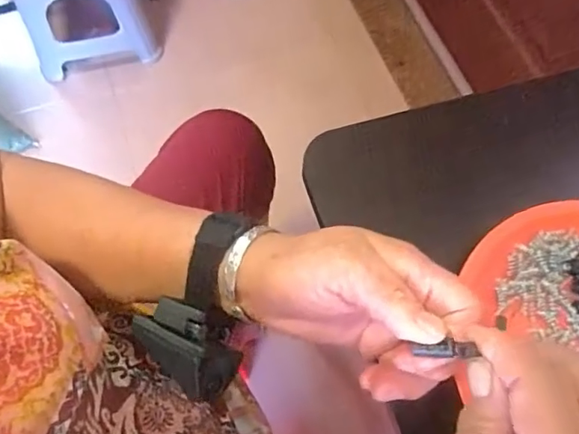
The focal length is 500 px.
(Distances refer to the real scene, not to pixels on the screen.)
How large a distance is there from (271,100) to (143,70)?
0.362 m

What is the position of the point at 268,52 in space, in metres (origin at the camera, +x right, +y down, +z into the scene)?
(-0.056, -0.444, 1.357)

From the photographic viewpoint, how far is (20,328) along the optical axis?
22.6 cm

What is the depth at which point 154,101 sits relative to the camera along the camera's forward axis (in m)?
1.465

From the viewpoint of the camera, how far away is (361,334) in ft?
0.912

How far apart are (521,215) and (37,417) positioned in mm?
301

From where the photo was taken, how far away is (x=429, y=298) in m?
0.240

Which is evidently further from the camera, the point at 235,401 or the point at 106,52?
the point at 106,52

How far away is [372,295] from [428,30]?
141.1 centimetres

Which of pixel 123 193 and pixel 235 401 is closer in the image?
pixel 123 193

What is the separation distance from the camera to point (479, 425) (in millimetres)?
200

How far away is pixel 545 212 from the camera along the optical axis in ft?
1.106

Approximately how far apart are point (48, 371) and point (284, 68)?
3.954 ft

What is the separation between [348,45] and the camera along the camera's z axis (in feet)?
4.119

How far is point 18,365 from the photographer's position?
219 millimetres

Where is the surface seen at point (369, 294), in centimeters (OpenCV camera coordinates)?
(3.6, 3.6, 23.1)

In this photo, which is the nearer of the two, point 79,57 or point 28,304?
point 28,304

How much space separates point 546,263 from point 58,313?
30.0 centimetres

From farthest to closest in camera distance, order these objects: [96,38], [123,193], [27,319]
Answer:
[96,38] → [123,193] → [27,319]

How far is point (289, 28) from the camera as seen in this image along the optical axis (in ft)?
4.418

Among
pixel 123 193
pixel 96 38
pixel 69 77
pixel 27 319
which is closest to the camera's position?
pixel 27 319

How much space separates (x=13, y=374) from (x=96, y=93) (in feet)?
4.420

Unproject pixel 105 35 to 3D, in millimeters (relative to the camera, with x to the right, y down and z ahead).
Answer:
(-459, -451, 1246)
